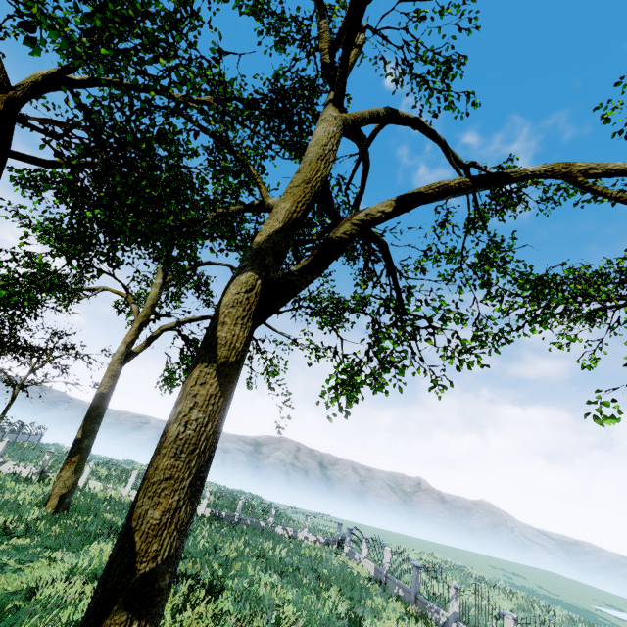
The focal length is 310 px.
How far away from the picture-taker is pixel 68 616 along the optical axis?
8.32 meters

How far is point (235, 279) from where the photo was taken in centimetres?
522

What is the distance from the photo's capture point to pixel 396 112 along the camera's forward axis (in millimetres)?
9453

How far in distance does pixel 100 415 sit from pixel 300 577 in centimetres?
1524

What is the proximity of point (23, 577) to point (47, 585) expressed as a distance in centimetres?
140

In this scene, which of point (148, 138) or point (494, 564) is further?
point (494, 564)

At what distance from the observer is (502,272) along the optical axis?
1612 centimetres

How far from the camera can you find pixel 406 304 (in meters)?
10.1

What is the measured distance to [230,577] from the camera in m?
15.4

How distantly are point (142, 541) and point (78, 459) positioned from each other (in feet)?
64.3

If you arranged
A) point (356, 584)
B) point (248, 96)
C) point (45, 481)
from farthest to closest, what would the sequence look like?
point (45, 481)
point (356, 584)
point (248, 96)

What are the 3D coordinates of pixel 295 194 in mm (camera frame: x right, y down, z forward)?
(-341, -2241, 5902)

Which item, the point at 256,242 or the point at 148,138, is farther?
the point at 148,138

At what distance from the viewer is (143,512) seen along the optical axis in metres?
3.89

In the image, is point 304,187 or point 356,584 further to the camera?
point 356,584

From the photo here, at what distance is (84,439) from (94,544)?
6628 millimetres

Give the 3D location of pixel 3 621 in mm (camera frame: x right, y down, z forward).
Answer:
(-8229, 8177, 8320)

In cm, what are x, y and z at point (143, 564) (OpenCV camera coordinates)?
(-201, 297, 371)

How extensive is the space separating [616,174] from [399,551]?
41.2 m

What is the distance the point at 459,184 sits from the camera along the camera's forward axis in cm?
602

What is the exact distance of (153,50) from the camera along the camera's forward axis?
25.2 feet

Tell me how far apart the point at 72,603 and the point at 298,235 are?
47.9ft

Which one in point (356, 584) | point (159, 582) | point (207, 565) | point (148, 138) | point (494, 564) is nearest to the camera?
point (159, 582)
